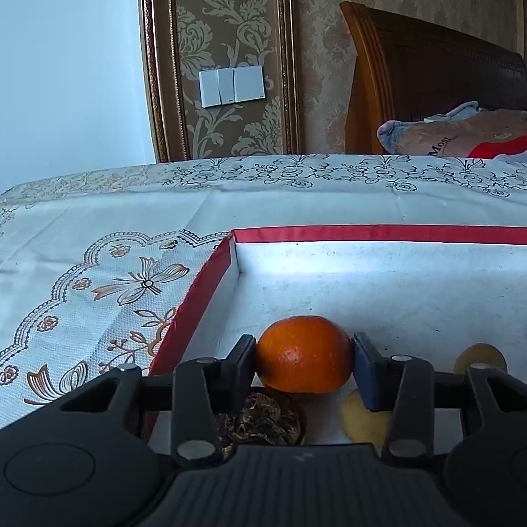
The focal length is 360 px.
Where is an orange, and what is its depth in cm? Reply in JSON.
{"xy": [305, 352], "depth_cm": 13.2}
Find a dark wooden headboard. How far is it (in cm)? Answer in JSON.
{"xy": [415, 68], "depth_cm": 111.7}
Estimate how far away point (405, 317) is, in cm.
21.0
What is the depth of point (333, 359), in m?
0.133
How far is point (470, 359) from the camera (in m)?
0.149
